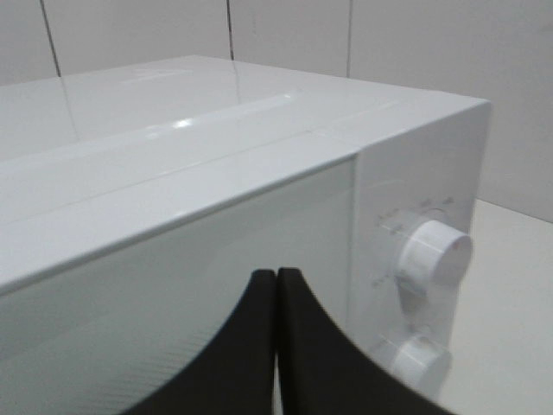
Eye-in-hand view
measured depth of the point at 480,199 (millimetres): 630
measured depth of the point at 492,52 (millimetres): 560
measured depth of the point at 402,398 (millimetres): 62
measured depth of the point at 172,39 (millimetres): 882
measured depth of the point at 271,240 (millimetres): 161
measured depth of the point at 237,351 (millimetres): 77
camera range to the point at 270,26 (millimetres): 874
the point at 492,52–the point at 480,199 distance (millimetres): 206
